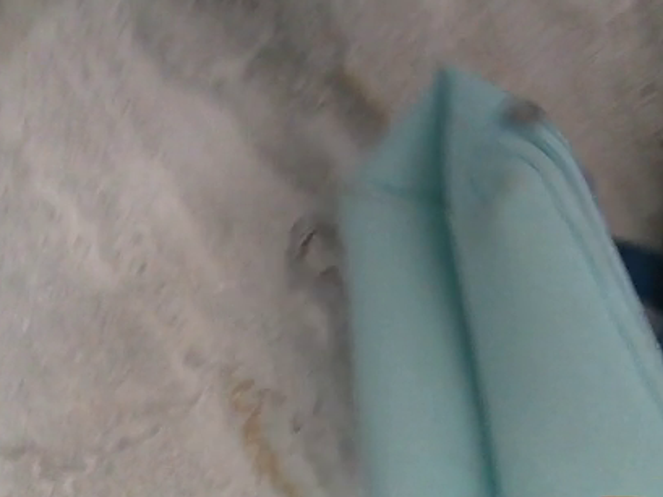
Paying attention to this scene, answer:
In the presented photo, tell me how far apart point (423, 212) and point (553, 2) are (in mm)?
150

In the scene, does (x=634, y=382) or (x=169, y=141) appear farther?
(x=169, y=141)

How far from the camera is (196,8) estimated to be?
0.706 ft

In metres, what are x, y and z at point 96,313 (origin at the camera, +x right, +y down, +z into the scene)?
(-0.076, 0.021, 0.201)

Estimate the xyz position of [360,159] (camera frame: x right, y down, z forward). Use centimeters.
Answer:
(1.1, -3.3, 24.4)

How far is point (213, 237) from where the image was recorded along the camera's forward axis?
0.218 metres

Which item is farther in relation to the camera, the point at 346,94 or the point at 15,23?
the point at 346,94

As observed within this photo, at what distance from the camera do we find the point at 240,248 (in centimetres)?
22.3

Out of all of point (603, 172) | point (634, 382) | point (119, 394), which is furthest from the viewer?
point (603, 172)

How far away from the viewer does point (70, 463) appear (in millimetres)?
197

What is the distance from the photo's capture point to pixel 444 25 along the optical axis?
0.855 ft

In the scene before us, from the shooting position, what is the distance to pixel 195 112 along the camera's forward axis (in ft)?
0.706

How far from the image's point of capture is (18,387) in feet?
0.624

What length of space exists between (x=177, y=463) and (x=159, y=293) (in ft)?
0.196

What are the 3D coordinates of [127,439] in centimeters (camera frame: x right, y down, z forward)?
(-6.9, 6.4, 20.5)

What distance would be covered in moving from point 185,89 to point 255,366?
9.8cm

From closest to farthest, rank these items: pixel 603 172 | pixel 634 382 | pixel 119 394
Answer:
pixel 634 382 → pixel 119 394 → pixel 603 172

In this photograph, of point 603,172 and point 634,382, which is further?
point 603,172

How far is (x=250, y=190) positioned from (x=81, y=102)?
0.061m

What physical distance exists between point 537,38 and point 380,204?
0.137 m

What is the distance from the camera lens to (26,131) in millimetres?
191

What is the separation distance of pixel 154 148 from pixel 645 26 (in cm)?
24.0

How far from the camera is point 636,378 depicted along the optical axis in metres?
0.161
